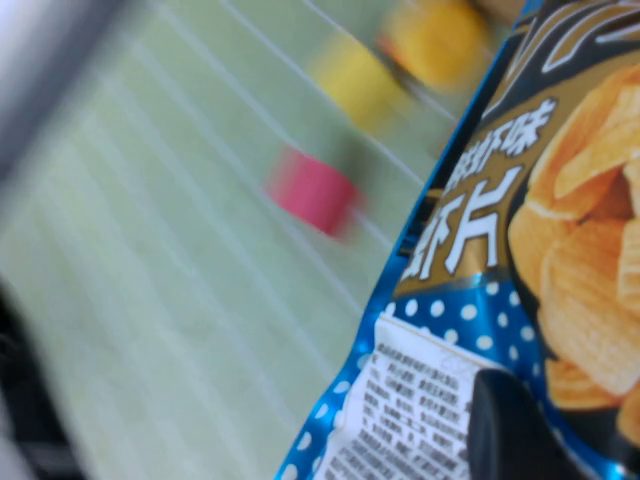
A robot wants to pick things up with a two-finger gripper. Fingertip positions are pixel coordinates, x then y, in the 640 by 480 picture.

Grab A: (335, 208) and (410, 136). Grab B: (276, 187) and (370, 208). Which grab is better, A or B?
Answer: B

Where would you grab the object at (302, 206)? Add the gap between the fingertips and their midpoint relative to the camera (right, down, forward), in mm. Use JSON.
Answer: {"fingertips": [[299, 237], [349, 158]], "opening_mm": 59, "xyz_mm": [4, -35, 386]}

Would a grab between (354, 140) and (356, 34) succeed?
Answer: Yes

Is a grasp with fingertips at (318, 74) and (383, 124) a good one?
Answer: Yes

